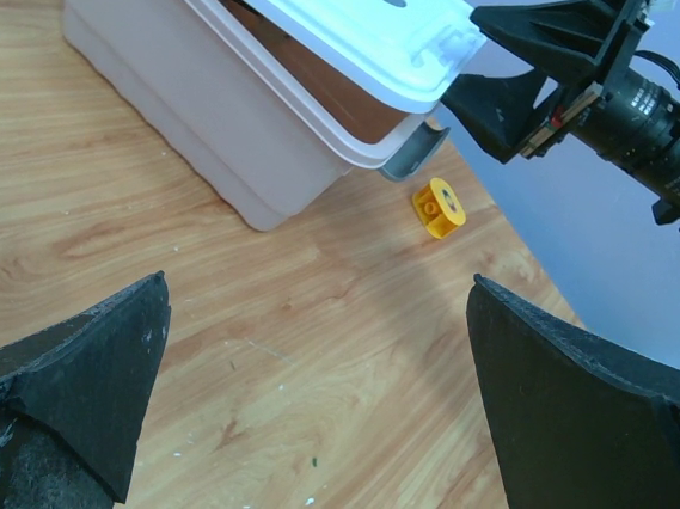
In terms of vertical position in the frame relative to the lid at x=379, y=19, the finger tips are further down.
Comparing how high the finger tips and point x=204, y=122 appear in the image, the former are lower.
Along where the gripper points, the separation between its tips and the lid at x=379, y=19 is 23 centimeters.
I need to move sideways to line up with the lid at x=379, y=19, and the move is 4 centimeters to the right.
